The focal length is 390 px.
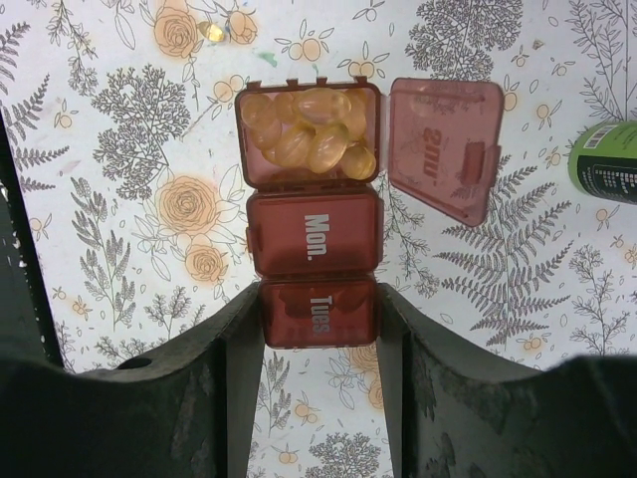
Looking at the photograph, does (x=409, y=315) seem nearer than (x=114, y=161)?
Yes

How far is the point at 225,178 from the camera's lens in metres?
0.26

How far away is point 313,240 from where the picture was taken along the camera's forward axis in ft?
0.38

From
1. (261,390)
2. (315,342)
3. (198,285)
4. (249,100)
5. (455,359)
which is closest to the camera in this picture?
(455,359)

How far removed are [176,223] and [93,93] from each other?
95 millimetres

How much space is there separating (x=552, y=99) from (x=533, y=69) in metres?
0.02

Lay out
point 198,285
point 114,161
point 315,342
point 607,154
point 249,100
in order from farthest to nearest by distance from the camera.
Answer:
point 198,285 → point 114,161 → point 607,154 → point 315,342 → point 249,100

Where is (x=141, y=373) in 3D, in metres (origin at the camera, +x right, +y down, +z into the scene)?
(-0.031, 0.022, 0.066)

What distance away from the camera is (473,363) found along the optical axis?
0.07 metres

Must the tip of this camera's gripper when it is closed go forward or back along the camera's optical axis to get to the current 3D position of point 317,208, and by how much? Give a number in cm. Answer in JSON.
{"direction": "back", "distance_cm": 3.9}

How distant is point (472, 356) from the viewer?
0.08m

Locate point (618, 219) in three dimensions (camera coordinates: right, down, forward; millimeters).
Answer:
(213, -17, 278)

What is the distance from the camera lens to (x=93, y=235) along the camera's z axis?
26.5 cm

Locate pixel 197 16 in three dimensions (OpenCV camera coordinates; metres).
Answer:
(-0.075, -0.137, 0.233)

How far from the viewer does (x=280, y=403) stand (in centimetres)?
30.5

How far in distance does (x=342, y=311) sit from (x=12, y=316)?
10.81 inches

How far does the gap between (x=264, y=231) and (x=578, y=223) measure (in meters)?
0.26

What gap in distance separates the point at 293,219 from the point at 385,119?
3.7 centimetres

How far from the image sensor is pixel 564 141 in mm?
262

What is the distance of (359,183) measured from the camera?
0.11 metres

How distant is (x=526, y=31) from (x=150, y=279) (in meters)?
0.30

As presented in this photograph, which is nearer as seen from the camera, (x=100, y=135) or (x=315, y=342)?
(x=315, y=342)

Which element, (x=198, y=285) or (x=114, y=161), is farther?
(x=198, y=285)

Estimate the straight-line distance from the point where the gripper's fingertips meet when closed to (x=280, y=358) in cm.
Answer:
16.4

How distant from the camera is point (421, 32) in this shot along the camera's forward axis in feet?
0.79

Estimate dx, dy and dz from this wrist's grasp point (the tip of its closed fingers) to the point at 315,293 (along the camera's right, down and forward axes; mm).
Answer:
(-1, -4, -26)

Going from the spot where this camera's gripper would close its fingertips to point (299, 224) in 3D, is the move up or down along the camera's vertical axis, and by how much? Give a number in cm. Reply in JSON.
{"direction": "up", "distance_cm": 2.5}
